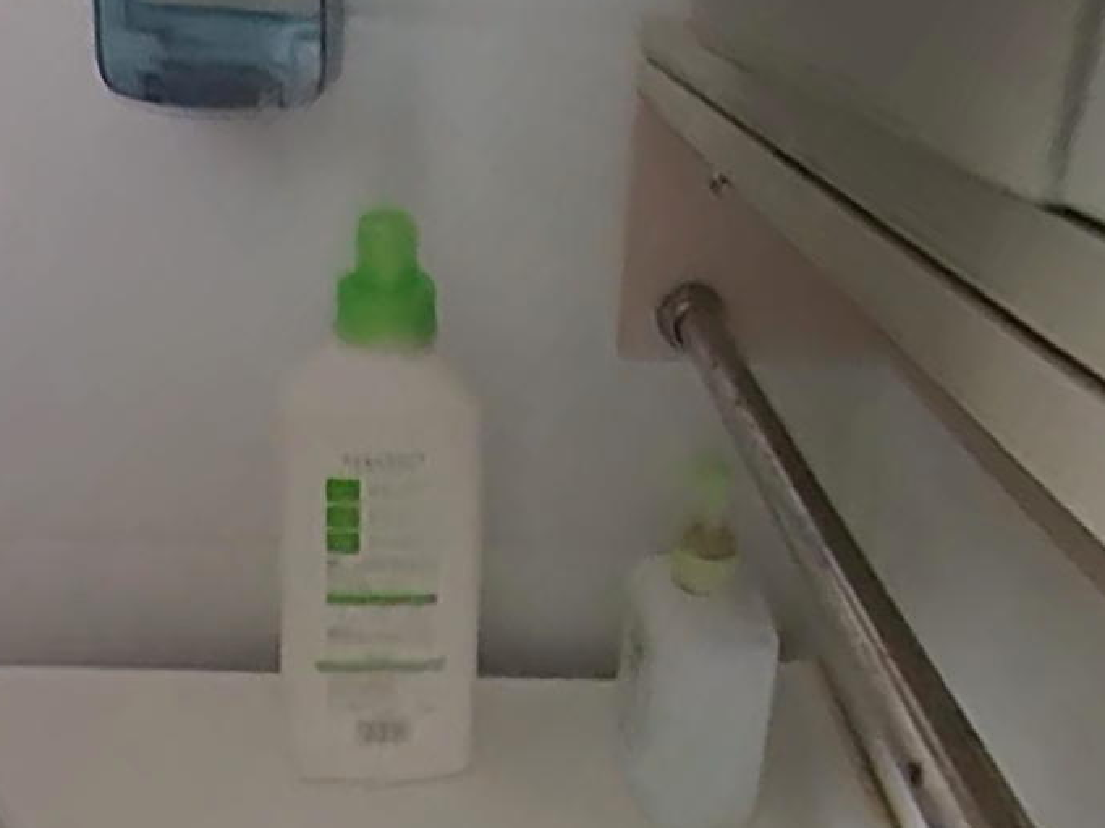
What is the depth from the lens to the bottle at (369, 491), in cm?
55.1
